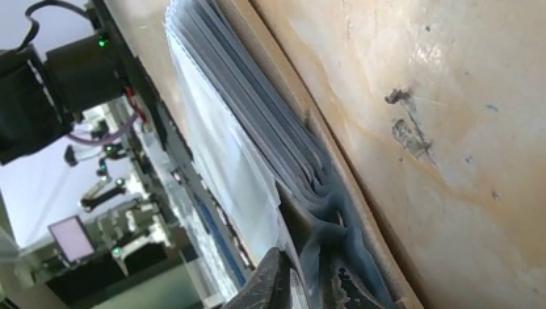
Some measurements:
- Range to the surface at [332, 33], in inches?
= 3.9
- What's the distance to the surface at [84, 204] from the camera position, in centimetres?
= 332.6
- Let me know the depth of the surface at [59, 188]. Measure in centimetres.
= 415.1
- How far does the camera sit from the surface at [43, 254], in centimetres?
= 471.3
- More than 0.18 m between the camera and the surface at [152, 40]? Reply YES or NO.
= YES
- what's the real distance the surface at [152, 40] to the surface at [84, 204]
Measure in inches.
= 124.4
